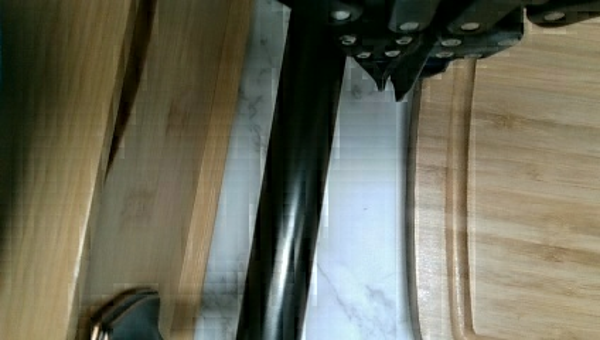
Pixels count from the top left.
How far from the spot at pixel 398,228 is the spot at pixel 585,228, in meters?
Straight line: 0.083 m.

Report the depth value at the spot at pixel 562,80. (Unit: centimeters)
I'd estimate 20.5 cm.

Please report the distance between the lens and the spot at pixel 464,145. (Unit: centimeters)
Somewhere near 20.8 cm.

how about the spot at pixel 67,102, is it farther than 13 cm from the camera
No

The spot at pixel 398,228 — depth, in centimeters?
Its depth is about 21.8 cm.

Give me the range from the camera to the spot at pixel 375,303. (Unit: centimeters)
About 21.5 cm.

